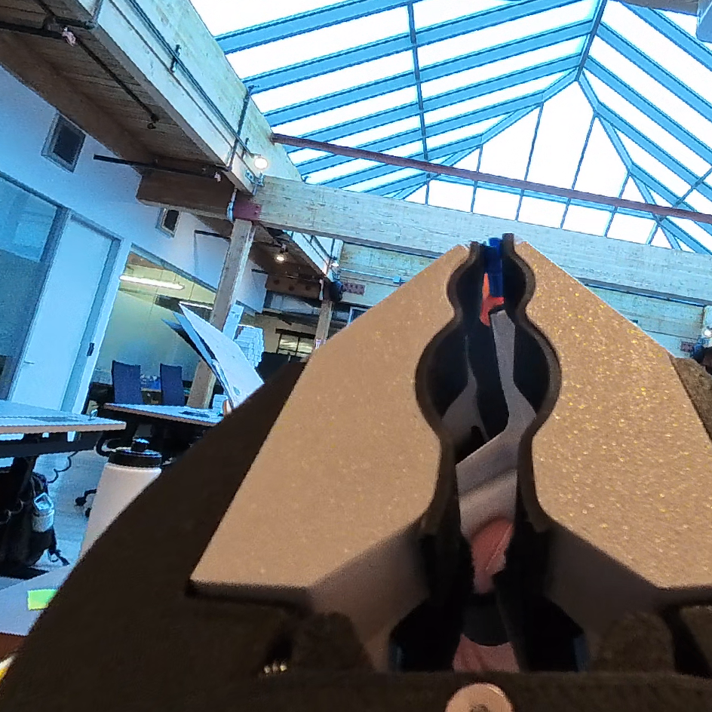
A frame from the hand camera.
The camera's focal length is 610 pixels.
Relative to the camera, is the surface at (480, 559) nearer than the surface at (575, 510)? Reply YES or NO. NO
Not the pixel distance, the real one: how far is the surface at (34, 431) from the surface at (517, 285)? 292.2 cm
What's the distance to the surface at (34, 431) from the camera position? 276.7 cm
